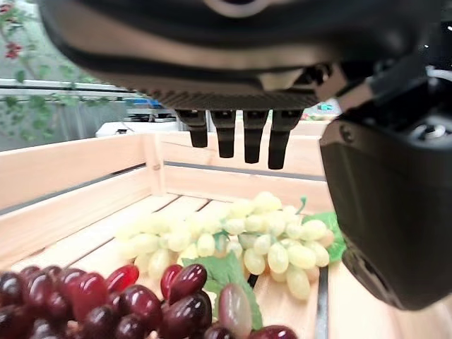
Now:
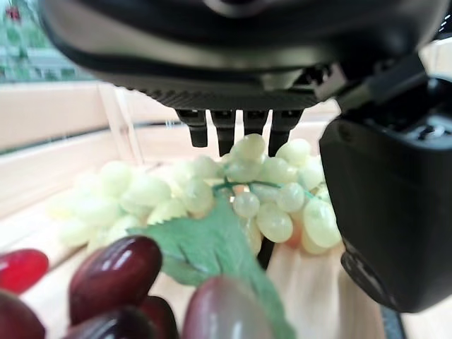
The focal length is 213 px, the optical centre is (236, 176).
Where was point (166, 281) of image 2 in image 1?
hidden
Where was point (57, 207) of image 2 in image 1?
[125, 238]
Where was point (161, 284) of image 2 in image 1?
hidden
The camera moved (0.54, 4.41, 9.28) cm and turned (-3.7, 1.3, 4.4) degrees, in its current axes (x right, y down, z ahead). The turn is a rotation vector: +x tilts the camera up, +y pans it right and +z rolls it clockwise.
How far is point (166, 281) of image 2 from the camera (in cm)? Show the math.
In image 1: hidden, so can't triangulate
Estimated depth ~ 11.7 cm
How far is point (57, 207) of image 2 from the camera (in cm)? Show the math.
In image 1: (125, 238)
Lens distortion: small
With the camera's turn undone = (125, 238) rotated by (3.7, -1.3, -4.4) degrees = (125, 232)
Disparity in x = 125 - 57 = 68 px
Pixels from centre = 125 - 236 = -111 px
Depth = (focal length * move right - pixels from centre * move ahead) / disparity = (213 * 0.54 - (-111) * 9.28) / 68 = (115.02 - (-1030.08)) / 68 = 1145.1 / 68 = 16.8 cm
